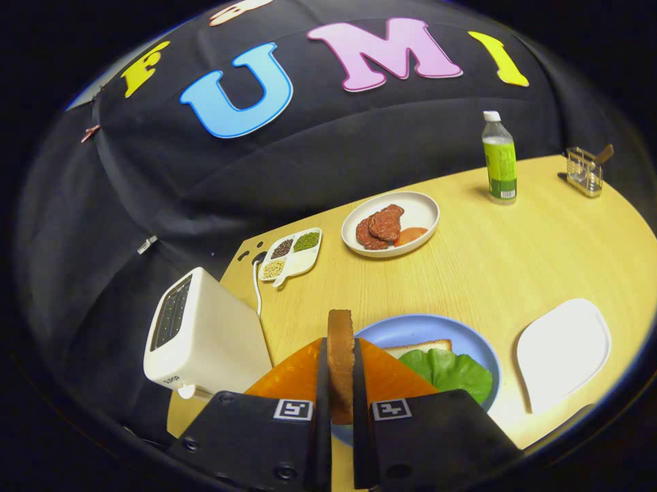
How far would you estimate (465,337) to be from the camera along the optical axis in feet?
0.637

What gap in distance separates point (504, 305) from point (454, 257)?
0.408 feet

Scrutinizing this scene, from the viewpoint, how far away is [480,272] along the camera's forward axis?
10.62 inches

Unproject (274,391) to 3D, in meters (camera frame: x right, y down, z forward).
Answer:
(-0.026, 0.074, 0.078)

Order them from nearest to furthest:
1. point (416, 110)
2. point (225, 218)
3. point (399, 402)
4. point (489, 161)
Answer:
point (399, 402), point (489, 161), point (416, 110), point (225, 218)

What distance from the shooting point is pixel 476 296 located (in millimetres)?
246

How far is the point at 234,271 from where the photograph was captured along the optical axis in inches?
23.10

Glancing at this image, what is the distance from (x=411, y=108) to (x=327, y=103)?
211 mm

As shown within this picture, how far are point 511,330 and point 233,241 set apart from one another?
871 mm

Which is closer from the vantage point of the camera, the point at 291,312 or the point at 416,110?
the point at 291,312

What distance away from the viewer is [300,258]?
474 mm

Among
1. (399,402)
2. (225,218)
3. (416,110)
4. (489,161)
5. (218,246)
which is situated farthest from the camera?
(218,246)

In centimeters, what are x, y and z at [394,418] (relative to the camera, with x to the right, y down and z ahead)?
(2.1, 6.8, 5.2)

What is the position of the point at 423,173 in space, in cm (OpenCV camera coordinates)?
(25.8, -23.3, 55.4)

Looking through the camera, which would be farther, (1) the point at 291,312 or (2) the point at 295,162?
(2) the point at 295,162

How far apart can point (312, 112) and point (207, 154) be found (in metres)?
0.353

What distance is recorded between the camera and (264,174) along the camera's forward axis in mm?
614

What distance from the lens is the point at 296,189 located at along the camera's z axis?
63.9 cm

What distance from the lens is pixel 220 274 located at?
0.904m

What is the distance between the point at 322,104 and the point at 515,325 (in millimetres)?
638

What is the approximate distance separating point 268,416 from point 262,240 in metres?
0.638

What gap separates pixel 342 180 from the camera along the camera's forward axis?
23.78 inches

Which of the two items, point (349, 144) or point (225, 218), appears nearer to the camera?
point (349, 144)
